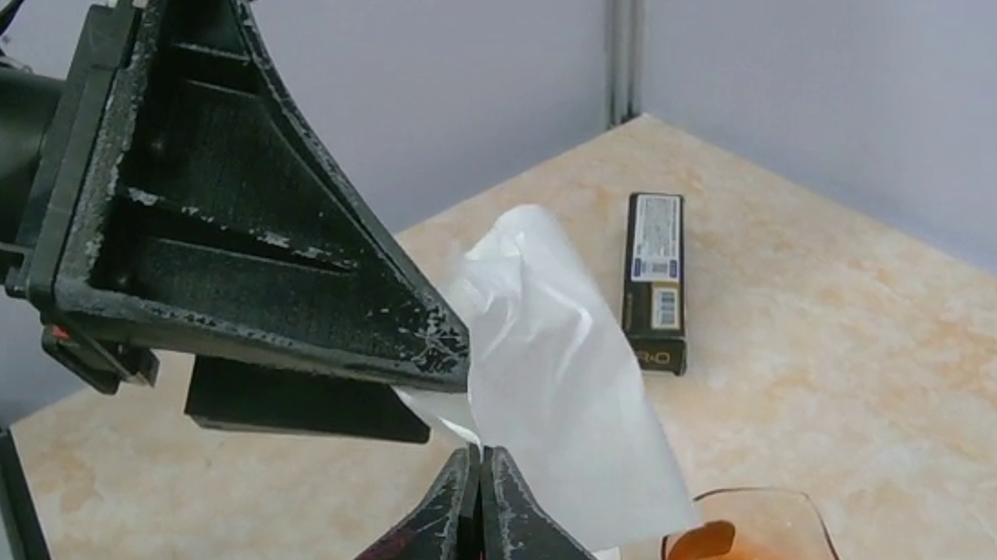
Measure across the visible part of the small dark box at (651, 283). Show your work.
Real size ~ 4.6 cm
Opposite edges: (625, 284), (685, 283)
Size in the image = sqrt((685 - 625)**2 + (284 - 283)**2) = 60 px
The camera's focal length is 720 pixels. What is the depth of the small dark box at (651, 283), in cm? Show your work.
Depth = focal length * real size / size in the image = 720 * 4.6 / 60 = 55.2 cm
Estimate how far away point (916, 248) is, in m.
0.614
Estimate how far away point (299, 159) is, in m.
0.157
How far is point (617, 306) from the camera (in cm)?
59.4
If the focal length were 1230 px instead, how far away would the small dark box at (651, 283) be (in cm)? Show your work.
Depth = focal length * real size / size in the image = 1230 * 4.6 / 60 = 94.3 cm
